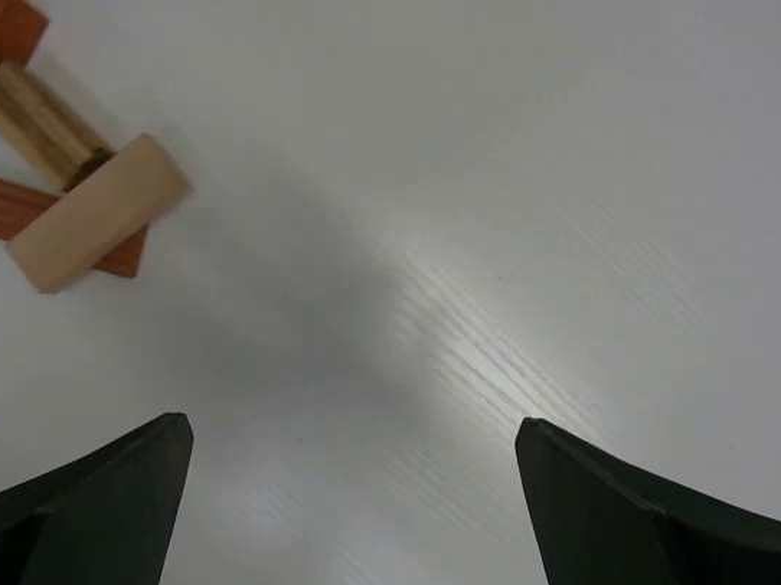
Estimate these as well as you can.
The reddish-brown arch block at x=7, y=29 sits 269 mm from the gripper's fingertips.
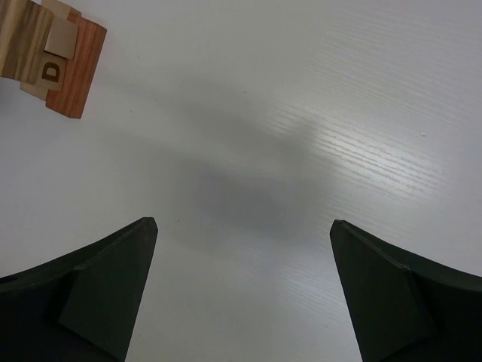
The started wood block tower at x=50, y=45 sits 229 mm from the gripper's fingertips.
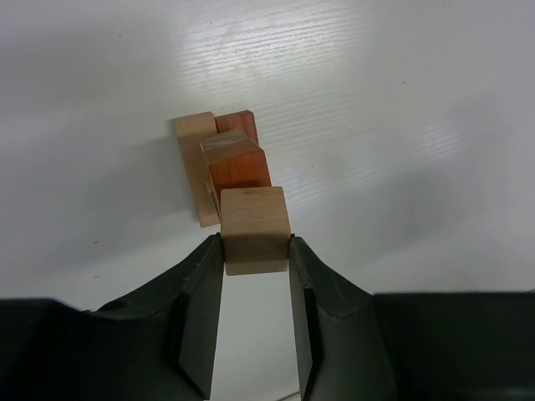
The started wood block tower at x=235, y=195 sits 24 mm from the gripper's fingertips.
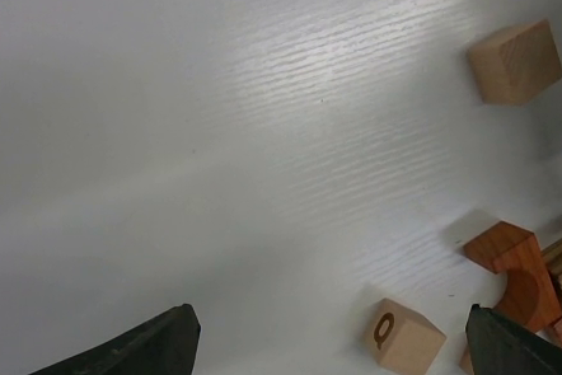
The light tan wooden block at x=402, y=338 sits 118 mm from the gripper's fingertips.
